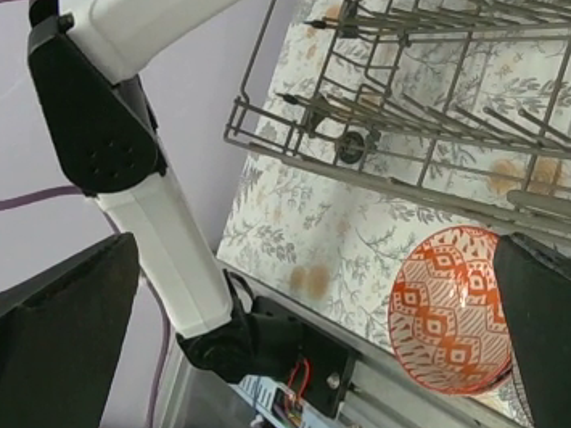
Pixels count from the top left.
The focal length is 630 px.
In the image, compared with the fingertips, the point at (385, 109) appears higher.
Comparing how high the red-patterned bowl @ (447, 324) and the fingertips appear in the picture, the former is lower.
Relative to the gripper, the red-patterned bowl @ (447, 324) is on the right.
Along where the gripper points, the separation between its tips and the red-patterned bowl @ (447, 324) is 0.13 m.
